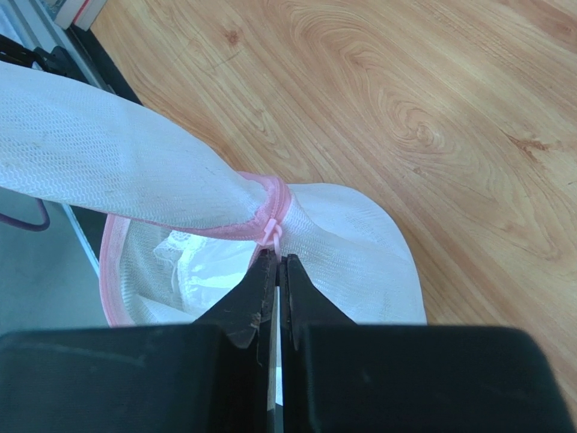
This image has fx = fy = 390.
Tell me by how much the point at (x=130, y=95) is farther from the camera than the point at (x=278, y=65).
8.5 centimeters.
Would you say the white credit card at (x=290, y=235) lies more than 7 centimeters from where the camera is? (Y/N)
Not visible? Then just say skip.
skip
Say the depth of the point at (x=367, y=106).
29.2 centimeters.
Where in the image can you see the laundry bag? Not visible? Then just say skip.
(x=65, y=149)
